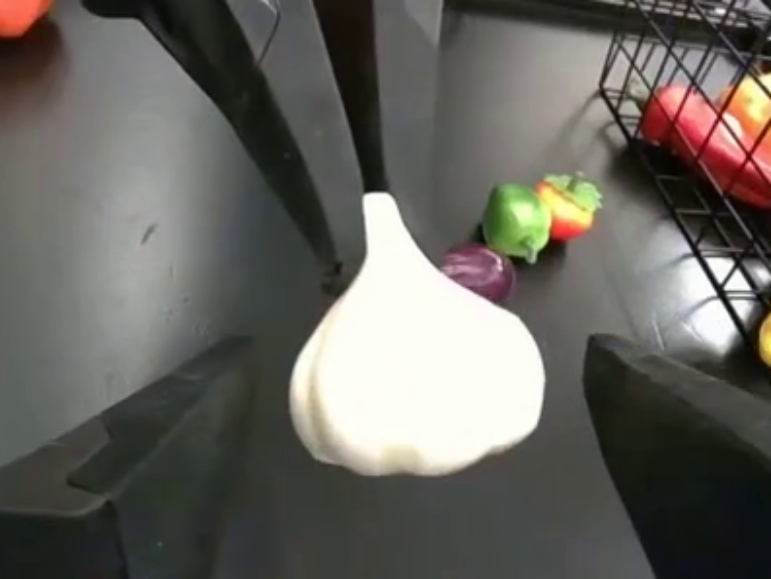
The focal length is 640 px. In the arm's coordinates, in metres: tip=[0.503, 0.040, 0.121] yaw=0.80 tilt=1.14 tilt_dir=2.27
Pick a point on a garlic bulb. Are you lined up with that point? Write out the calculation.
Garlic bulb: pixel (419, 373)
Spot straight below the gripper: (438, 369)
Error right in the picture ≈ -0.007 m
Error up in the picture ≈ -0.011 m
Picture right, in the arm's axes = (cos(yaw), sin(yaw)) = (cos(0.80), sin(0.80)) = (0.697, 0.717)
Picture up, in the arm's axes = (-sin(yaw), cos(yaw)) = (-0.717, 0.697)
Move = error right * picture right + error up * picture up = -0.007 * (0.697, 0.717) + (-0.011) * (-0.717, 0.697) = (0.003, -0.013) m
Goal = tip + move = (0.503, 0.040) + (0.003, -0.013) = (0.506, 0.027) m
Length of the move = sqrt(0.003^2 + (-0.013)^2) = 0.013 m
Lined up (within 0.02 m)? 0.013 < 0.02, so yes
